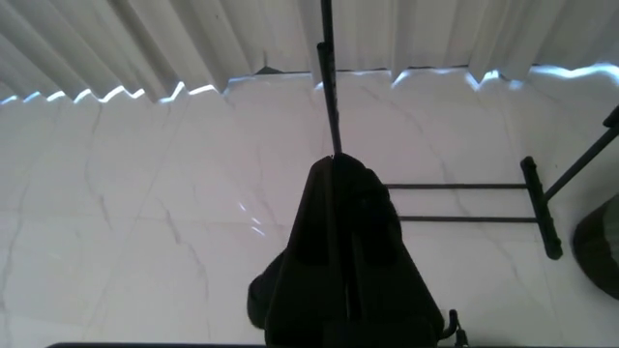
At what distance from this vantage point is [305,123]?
1.54m

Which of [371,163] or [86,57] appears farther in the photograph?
[86,57]

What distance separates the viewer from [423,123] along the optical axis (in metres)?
1.44

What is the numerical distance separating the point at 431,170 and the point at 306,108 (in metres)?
0.68

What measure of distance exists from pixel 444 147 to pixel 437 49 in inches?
19.85

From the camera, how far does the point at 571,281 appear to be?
40.01 inches

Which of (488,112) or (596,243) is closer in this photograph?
(596,243)

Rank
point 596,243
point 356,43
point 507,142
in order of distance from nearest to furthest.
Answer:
point 596,243 → point 507,142 → point 356,43

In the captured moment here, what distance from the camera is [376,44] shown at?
4.958 feet

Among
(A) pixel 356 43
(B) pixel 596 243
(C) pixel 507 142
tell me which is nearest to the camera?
(B) pixel 596 243

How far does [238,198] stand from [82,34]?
117.8 cm

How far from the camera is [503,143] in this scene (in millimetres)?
1325

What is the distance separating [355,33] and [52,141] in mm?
1750

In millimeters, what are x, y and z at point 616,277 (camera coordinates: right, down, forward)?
(894, 296, 901)

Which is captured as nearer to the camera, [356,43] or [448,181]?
[448,181]

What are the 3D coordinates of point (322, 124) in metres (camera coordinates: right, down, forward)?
(0.071, -0.248, 1.508)

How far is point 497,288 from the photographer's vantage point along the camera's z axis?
1.04 m

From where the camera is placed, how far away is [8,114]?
191.5 cm

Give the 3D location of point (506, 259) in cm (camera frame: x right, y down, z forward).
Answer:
(69.1, 29.2, 108.2)

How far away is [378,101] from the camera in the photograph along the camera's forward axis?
1.55 m

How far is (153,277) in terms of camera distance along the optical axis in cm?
122.5

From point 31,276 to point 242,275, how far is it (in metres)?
0.93

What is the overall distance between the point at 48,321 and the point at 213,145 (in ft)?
3.14
